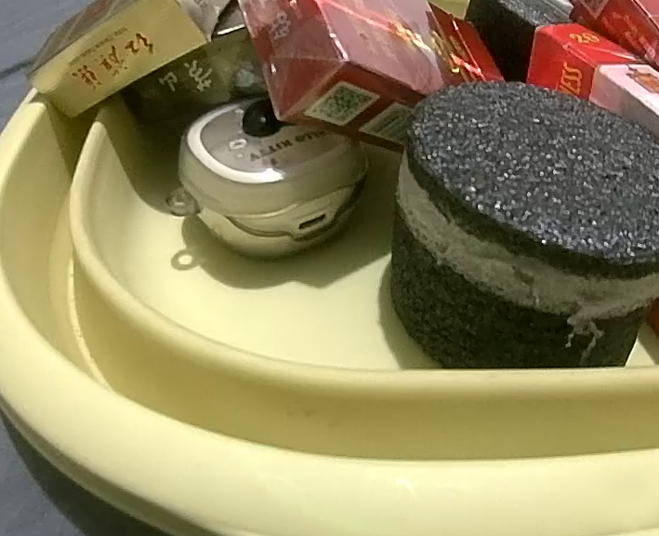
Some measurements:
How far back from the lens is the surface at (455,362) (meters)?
0.11 m
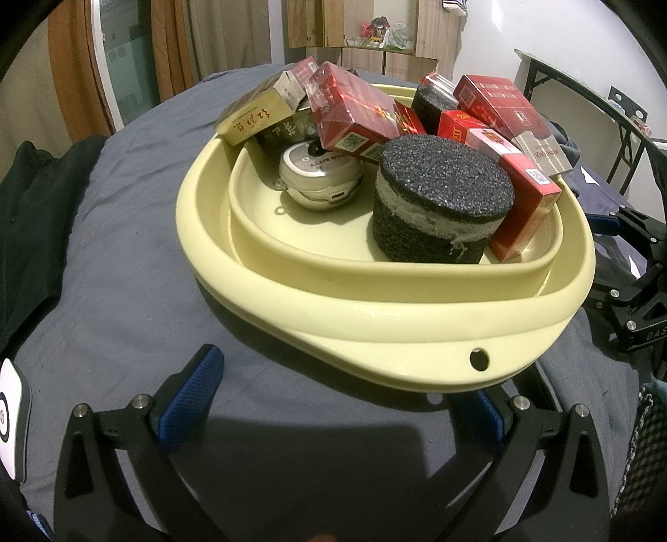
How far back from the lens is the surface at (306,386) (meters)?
0.09 m
